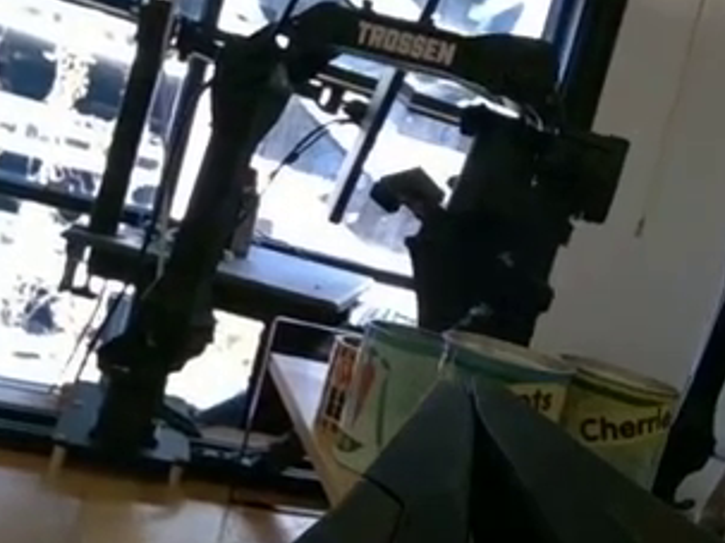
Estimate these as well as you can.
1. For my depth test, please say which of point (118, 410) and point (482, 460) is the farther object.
point (118, 410)
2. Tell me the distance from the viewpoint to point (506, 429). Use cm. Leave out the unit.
8.6
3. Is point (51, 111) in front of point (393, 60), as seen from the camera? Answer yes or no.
No
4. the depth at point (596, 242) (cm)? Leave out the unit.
263.2
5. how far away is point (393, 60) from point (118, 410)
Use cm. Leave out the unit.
41.2
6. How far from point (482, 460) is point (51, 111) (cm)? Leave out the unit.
296.7
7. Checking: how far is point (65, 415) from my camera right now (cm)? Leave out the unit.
76.4
